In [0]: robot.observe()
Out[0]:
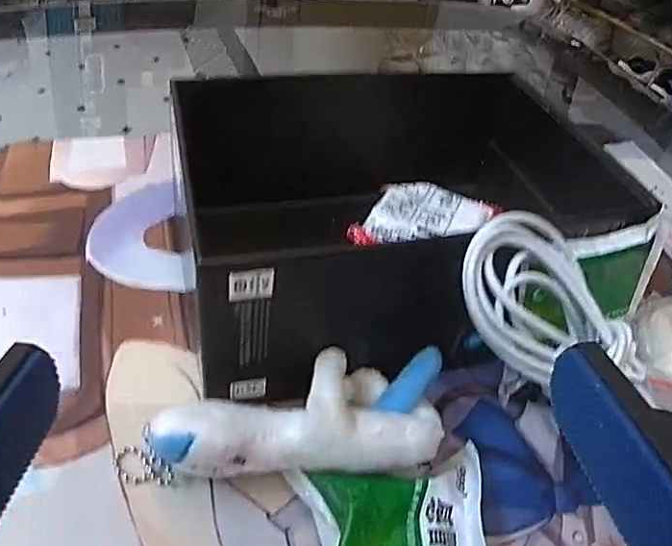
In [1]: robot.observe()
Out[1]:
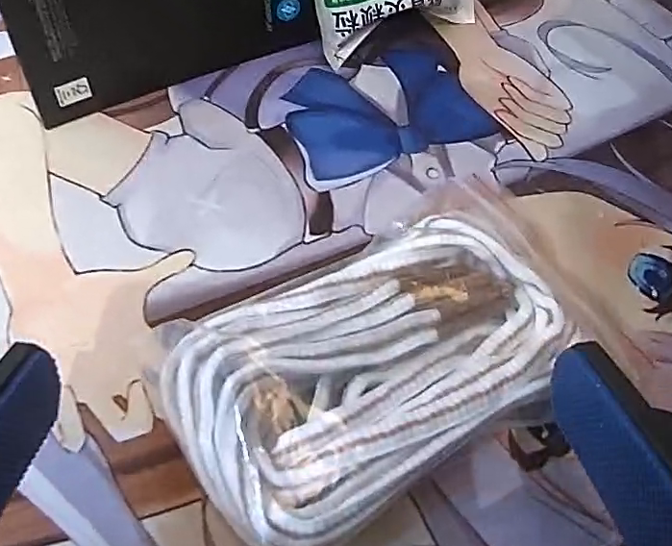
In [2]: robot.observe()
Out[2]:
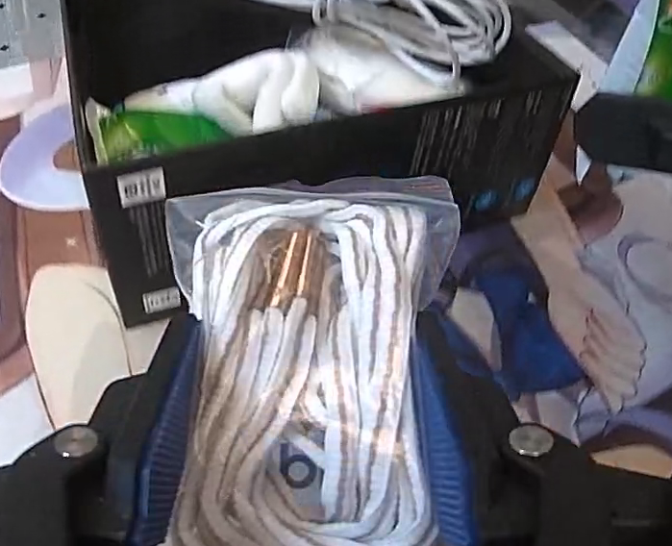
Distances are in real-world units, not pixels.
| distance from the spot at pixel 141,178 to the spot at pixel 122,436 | 8.7cm |
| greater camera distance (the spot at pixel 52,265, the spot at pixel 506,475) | the spot at pixel 52,265 |
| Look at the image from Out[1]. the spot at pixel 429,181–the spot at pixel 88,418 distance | 12.1cm |
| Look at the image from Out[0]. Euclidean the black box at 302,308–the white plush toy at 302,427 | 3.6cm |
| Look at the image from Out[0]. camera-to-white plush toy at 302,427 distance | 17.0cm |
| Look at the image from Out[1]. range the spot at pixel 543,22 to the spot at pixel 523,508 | 20.8cm |
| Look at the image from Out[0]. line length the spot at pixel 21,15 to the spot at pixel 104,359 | 45.1cm |
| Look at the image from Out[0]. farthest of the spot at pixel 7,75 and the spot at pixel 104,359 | the spot at pixel 7,75 |
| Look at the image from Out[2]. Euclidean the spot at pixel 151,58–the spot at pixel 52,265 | 10.1cm |
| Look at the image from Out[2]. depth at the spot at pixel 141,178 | 14.9cm |
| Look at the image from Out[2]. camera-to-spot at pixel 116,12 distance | 21.6cm |
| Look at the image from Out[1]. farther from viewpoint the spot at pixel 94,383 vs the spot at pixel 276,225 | the spot at pixel 276,225 |
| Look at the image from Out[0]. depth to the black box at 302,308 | 17.9cm |
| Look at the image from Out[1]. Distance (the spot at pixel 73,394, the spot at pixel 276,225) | 7.5cm |
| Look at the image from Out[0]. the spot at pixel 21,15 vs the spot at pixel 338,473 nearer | the spot at pixel 338,473 |
